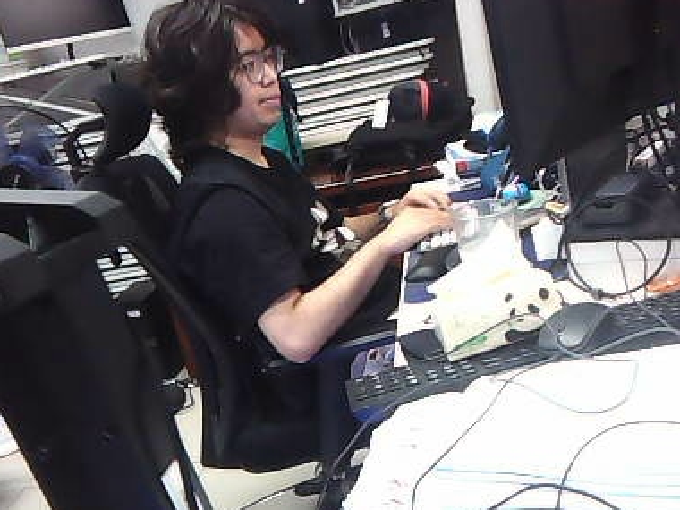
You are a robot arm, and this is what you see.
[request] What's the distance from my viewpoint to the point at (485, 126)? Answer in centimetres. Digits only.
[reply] 202.5
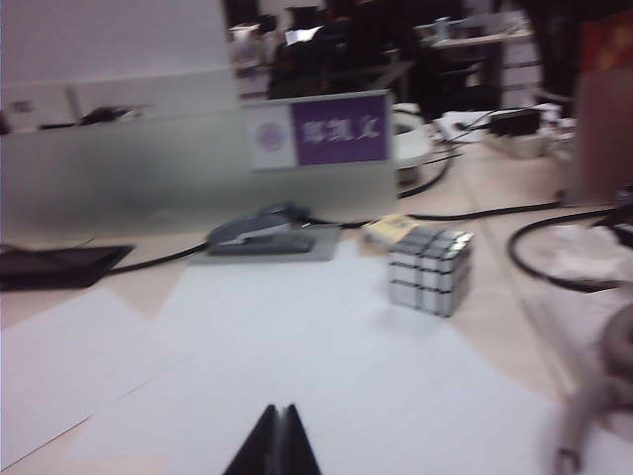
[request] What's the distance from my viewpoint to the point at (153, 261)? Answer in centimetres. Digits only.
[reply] 57.2
